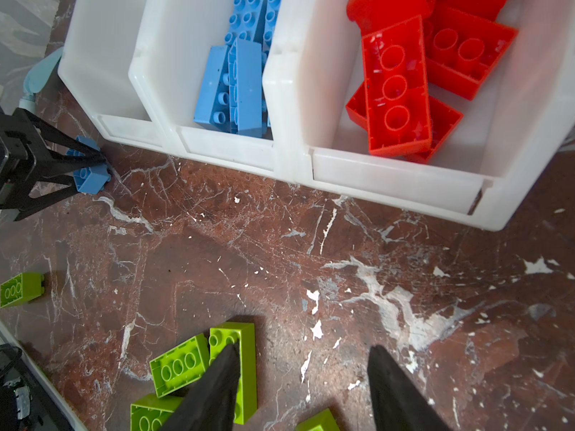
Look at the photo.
The spot at 313,198 is how far from the camera? Report lengths in m.
Answer: Approx. 0.197 m
How much depth separates the spot at 373,342 from the spot at 83,162? Report lengths in m.
Answer: Approx. 0.121 m
Please compute the straight-line distance between the spot at 373,342 and the spot at 313,198. Report lengths in m.
Answer: Approx. 0.108 m
From where this photo was taken, how far away is the spot at 298,31? Report lengths in m.
Answer: Approx. 0.124 m
How much extra depth does the spot at 92,222 have over the spot at 569,376? Report lengths in m.
Answer: Approx. 0.208 m
At what distance from the camera does the spot at 558,241 appear? Report lengths in m.
Answer: Approx. 0.129 m
Not the pixel distance, the real one: how far is the spot at 92,222 from the spot at 298,31? Report lengths in m.
Answer: Approx. 0.342 m
